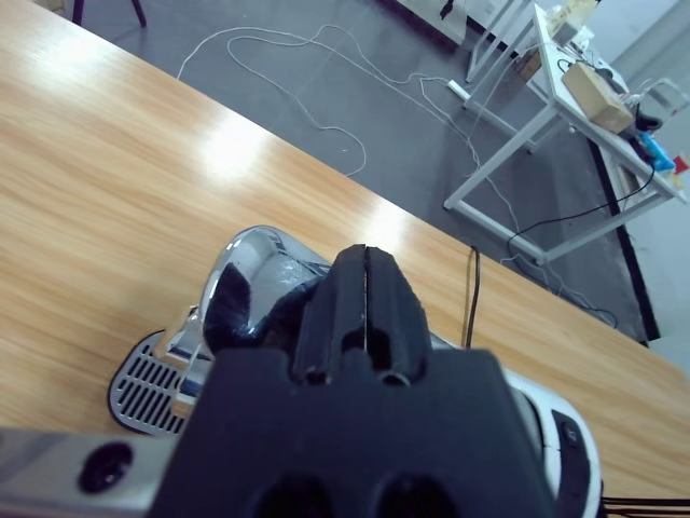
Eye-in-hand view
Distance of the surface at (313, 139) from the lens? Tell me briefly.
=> Roughly 1.67 m from the viewpoint.
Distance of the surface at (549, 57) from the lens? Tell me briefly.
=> Roughly 1.48 m from the viewpoint.
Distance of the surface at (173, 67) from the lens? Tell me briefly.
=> Roughly 1.48 m from the viewpoint.
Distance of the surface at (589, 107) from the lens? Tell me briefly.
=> Roughly 1.26 m from the viewpoint.
